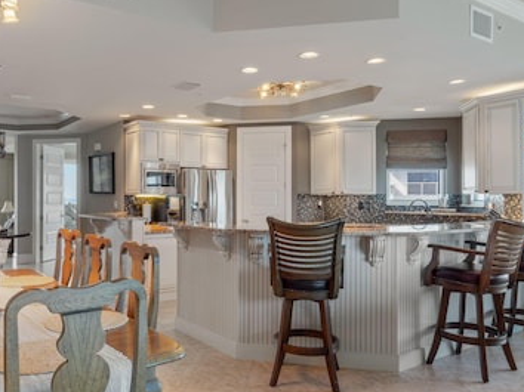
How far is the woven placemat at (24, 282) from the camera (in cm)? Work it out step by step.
Edge pixels: (0, 281), (54, 281)
Physical span ≈ 32.3 cm
Apparent span = 54 - 0 = 54 px
Focal length ≈ 470 px
Distance = focal length · physical span / apparent span = 470 · 32.3 / 54 = 281.1 cm
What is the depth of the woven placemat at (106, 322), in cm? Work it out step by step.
Edge pixels: (42, 323), (128, 319)
Physical span ≈ 35.3 cm
Apparent span = √((128 - 42)² + (323 - 319)²) = 86 px
Distance = focal length · physical span / apparent span = 470 · 35.3 / 86 = 192.9 cm
